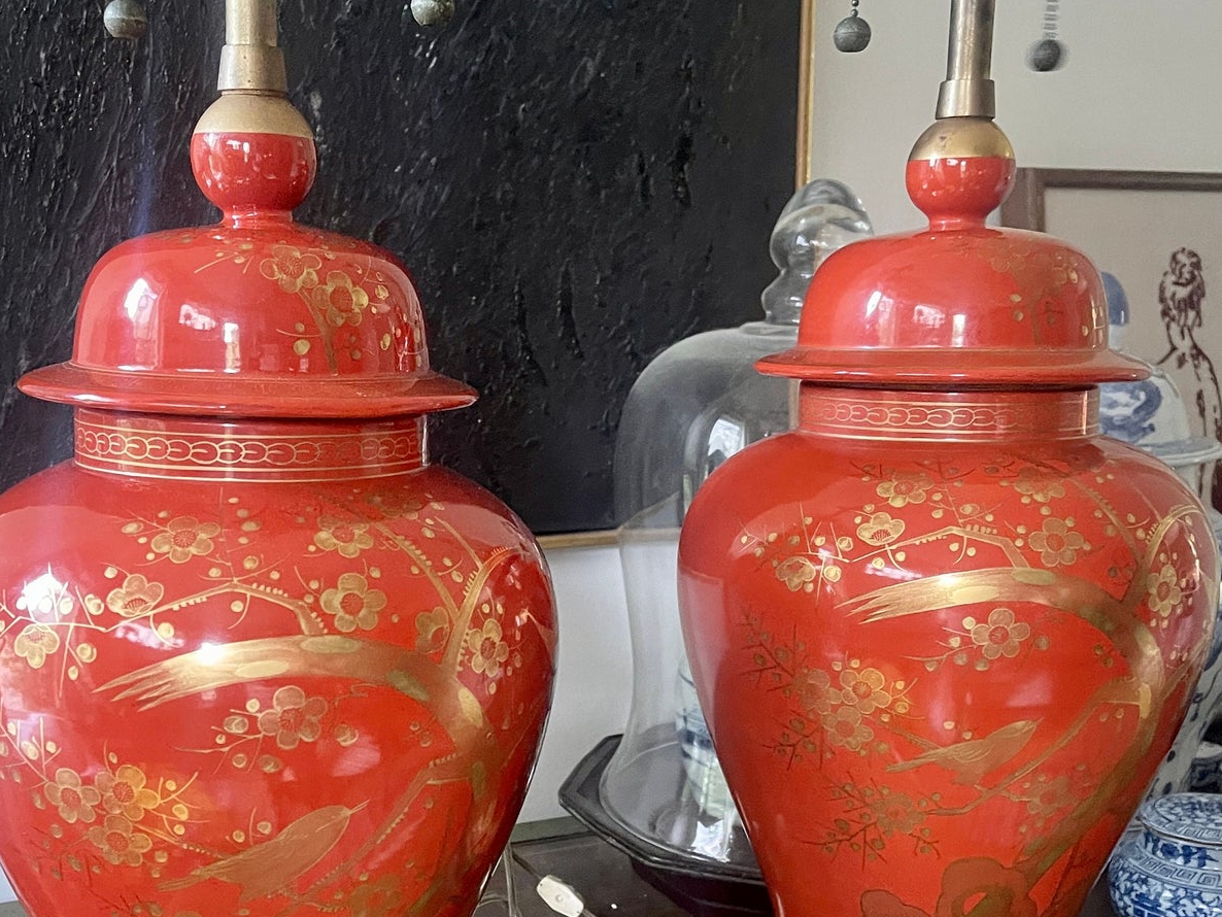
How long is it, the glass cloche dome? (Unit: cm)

38.2 cm

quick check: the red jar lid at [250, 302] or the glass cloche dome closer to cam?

the red jar lid

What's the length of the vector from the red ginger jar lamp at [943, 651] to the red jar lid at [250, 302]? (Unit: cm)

27.7 cm

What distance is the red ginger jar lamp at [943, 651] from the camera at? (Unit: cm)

69.6 cm

